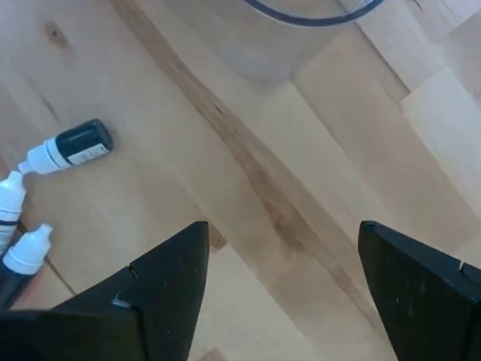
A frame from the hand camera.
[INFO] width across the white cap at [25, 256]: 1.7 centimetres
[INFO] camera-to-white cap at [25, 256] distance: 17.9 centimetres
